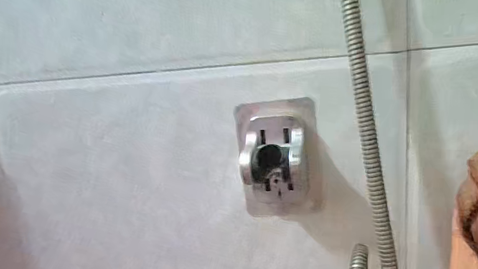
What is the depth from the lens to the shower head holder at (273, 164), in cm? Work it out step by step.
Opposite edges: (280, 99), (280, 217)
True span across the line of sight ≈ 11.0 cm
Apparent span = 217 - 99 = 118 px
Focal length ≈ 330 px
Distance = focal length · true span / apparent span = 330 · 11.0 / 118 = 30.8 cm
